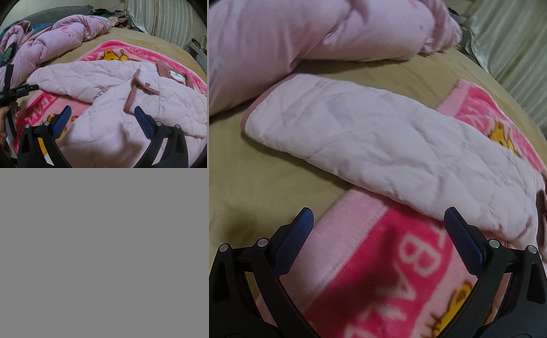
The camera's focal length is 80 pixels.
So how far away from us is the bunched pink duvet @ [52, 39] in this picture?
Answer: 36 cm
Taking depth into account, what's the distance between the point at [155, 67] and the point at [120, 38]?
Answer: 57 cm
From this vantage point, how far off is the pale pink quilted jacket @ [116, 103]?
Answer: 17 cm
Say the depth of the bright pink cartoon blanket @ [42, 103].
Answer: 22 cm
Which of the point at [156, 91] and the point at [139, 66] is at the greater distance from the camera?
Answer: the point at [139, 66]
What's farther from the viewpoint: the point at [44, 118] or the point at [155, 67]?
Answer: the point at [155, 67]
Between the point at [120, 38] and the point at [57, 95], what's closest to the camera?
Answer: the point at [57, 95]
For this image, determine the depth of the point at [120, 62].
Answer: 28 cm
